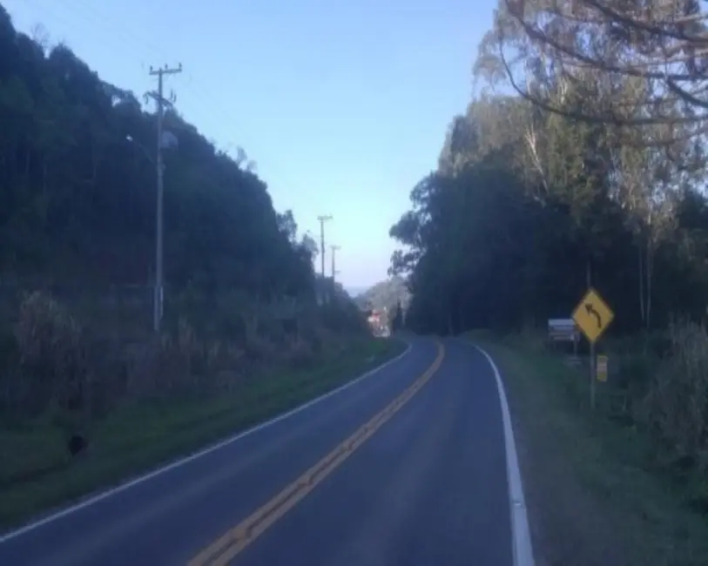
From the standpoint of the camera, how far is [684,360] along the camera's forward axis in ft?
75.5

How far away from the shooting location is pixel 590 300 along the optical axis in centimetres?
2969

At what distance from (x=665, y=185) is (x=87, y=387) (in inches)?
1219

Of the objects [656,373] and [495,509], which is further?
[656,373]

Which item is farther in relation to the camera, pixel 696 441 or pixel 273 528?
pixel 696 441

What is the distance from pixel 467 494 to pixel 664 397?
8894 millimetres

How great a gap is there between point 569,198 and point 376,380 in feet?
52.0

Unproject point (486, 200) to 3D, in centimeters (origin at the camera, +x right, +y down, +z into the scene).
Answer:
(780, -485, 7138)

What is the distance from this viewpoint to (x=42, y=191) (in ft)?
156

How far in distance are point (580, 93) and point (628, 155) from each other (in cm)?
2297

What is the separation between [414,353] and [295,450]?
1587 inches

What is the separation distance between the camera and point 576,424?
25.5 meters

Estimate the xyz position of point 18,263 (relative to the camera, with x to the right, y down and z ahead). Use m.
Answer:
(-11.75, -0.69, 42.44)

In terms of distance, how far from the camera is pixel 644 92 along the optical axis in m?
19.9

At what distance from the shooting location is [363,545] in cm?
1207

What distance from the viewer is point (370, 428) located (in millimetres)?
24391

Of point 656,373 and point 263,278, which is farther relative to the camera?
point 263,278

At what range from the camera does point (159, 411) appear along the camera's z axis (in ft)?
88.4

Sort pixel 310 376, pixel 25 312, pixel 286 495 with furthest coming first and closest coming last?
pixel 310 376 > pixel 25 312 > pixel 286 495

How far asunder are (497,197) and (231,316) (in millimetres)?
28718

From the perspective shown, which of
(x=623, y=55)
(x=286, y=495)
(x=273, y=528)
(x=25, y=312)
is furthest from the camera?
(x=25, y=312)

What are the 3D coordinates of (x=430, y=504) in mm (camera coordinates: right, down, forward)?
(932, 2696, 14727)

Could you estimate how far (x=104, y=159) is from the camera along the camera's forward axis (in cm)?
5309
